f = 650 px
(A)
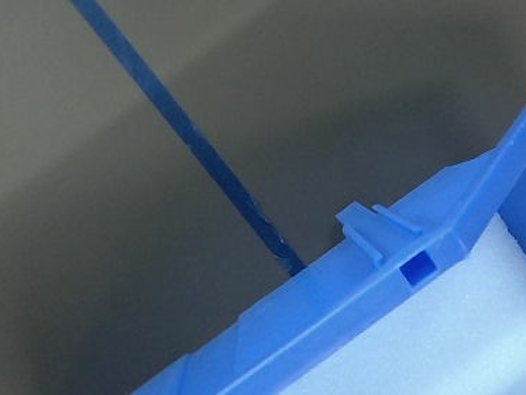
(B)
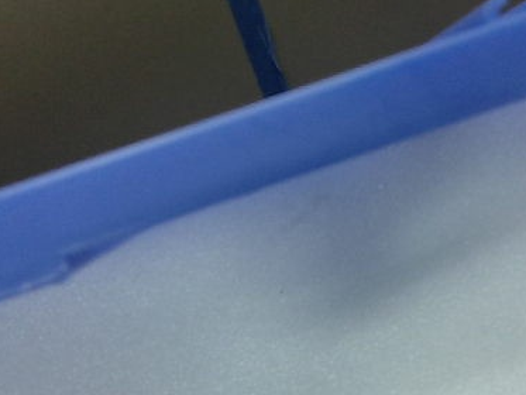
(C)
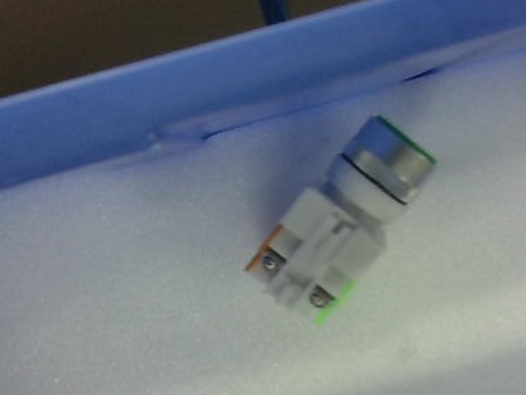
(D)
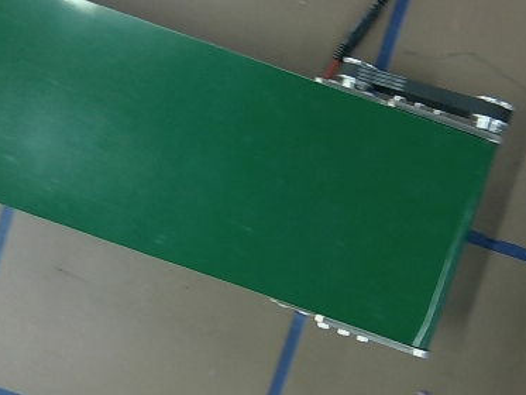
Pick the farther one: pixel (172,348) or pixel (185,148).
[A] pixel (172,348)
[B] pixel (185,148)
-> [A]
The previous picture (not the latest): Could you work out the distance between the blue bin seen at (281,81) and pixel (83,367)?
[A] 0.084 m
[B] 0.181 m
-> [B]
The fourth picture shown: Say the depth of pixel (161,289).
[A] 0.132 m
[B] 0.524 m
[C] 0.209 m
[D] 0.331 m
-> [B]
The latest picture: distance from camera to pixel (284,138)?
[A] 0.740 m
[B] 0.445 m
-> [B]
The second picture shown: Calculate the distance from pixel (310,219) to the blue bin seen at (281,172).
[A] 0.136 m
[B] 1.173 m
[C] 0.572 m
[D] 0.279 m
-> [A]
